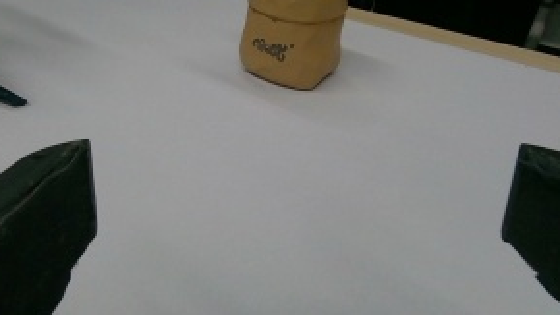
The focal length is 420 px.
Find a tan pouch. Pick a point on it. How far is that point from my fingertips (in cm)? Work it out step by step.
Where the fingertips would meet: at (289, 146), depth ≈ 11.2 cm
Tan pouch: at (288, 43), depth ≈ 32.4 cm
Ahead = object depth − fingertip depth = 32.4 − 11.2 = 21.2 cm
Right of the fingertips ≈ 1.6 cm
Down from the fingertips ≈ -6.6 cm
Total distance = √(ahead² + right² + down²) = √(21.2² + 1.6² + (-6.6)²) = 22.3 cm
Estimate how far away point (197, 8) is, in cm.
50.4
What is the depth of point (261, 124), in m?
0.303
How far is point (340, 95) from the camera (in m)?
0.338
